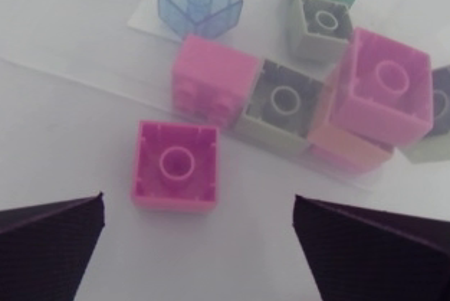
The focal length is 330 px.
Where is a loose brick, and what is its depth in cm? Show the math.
Location: (176, 164)
Endpoints: (173, 209), (180, 124)
Span in pixels = √((180 − 173)² + (209 − 124)²) = 85 px
True span ≈ 3.3 cm
Distance from the camera = focal length × true span ÷ span in pixels = 330 × 3.3 ÷ 85 = 12.8 cm
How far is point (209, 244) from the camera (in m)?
0.13
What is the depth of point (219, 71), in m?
0.13
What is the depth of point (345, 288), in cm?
7.0
